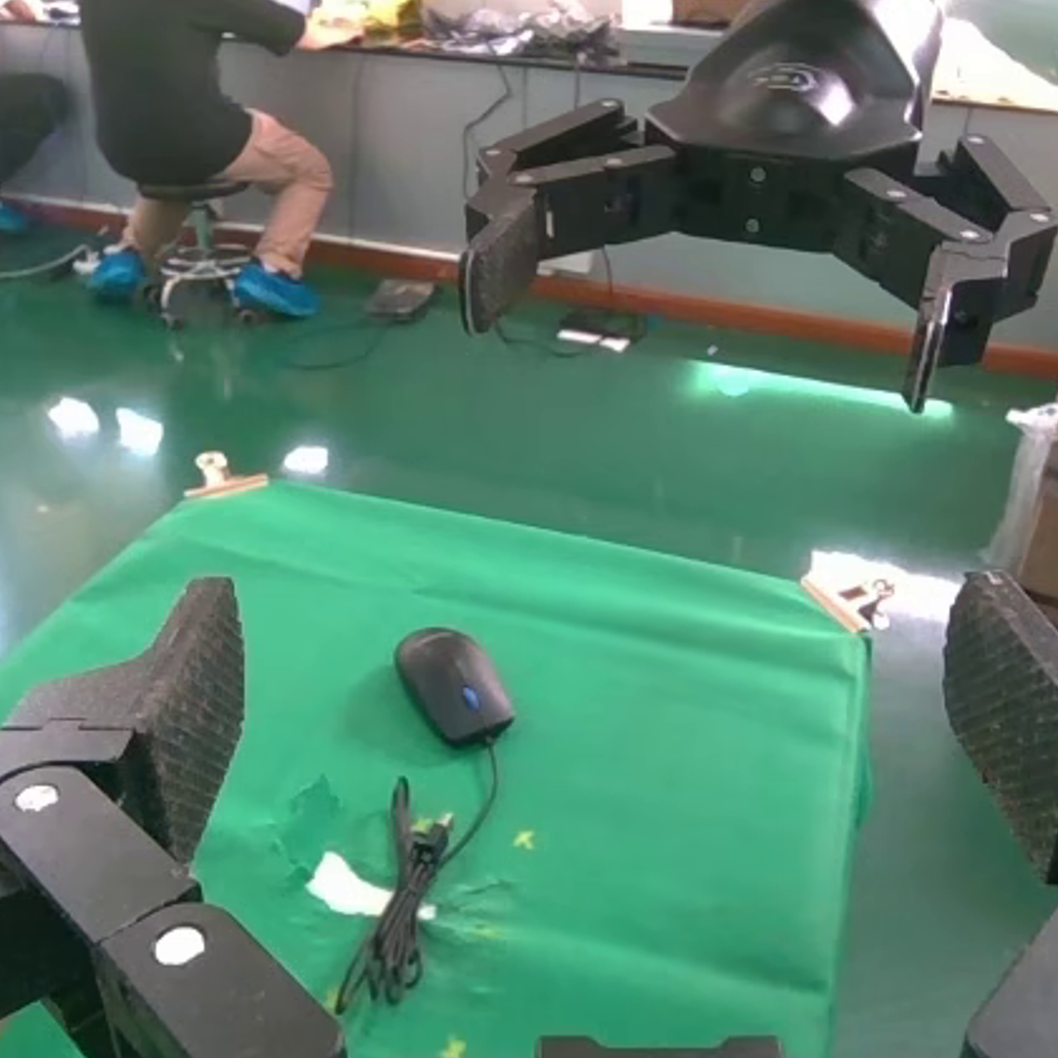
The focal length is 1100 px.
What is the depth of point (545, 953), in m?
0.595
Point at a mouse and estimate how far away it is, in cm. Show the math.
Position in the image: (452, 683)
Edges: (417, 704), (494, 666)
Size in pixels = sqrt((494 - 417)**2 + (704 - 666)**2) = 86 px
Physical size ~ 5.9 cm
Distance = focal length * physical size / size in pixels = 1100 * 5.9 / 86 = 75.5 cm
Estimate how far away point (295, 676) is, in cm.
77.3
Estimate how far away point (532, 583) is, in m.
0.875
